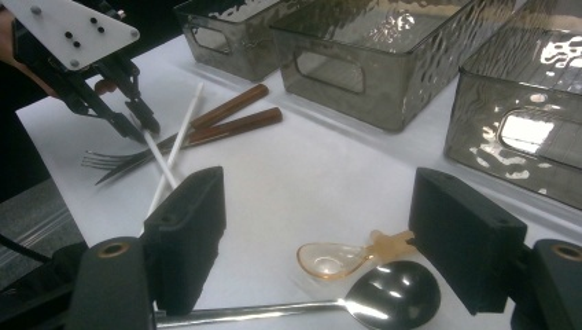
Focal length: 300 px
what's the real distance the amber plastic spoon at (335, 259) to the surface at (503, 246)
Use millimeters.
136
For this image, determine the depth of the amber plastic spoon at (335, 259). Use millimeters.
197
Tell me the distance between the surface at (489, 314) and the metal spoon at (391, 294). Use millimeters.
57
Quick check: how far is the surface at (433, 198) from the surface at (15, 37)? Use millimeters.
311
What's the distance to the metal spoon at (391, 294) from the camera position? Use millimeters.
155
